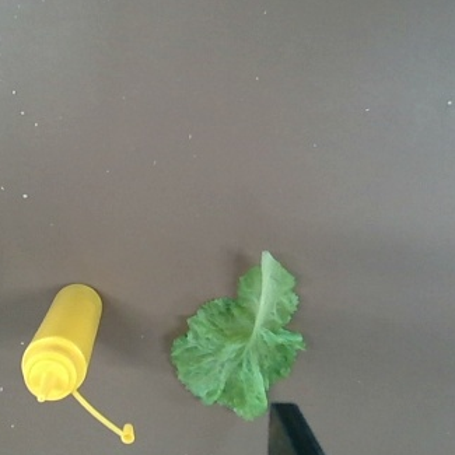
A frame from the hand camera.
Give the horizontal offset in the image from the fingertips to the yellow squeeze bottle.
left 2.1 in
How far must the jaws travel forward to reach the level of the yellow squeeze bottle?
approximately 8.3 in
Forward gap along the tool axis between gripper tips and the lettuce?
approximately 13.1 in
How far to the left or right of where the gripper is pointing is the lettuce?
right 3.8 in
